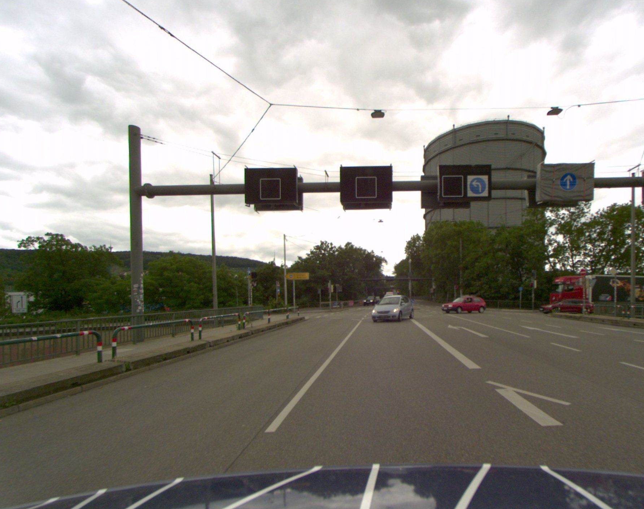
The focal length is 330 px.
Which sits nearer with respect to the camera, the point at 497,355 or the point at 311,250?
the point at 497,355

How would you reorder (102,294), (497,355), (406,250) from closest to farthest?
(497,355) → (102,294) → (406,250)

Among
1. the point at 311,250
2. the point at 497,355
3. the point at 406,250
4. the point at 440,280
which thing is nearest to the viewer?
the point at 497,355

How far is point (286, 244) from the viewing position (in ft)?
171

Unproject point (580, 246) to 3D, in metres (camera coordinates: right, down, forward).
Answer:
(30.26, -1.16, 34.30)

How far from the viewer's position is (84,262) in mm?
51875

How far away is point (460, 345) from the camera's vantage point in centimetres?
1042

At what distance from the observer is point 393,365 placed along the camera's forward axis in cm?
793

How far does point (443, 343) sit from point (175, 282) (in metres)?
41.2

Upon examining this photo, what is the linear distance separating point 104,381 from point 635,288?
33.8 m

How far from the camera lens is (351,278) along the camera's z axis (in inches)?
2669

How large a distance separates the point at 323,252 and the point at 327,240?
3.10m

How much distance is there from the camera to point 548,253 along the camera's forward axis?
38.3 meters

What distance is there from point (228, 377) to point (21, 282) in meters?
50.1

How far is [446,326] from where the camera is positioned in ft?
55.1

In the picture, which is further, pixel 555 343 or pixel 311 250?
pixel 311 250

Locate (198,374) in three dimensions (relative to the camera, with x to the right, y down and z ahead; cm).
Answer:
(-276, 279, 784)

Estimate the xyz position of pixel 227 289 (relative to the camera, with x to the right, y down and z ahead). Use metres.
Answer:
(-12.28, 5.05, 47.14)

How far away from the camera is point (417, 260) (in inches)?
2870

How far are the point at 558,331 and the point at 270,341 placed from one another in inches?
533

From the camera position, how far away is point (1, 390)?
7142 millimetres

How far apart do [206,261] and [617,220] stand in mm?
53055

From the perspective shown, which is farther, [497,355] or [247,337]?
[247,337]
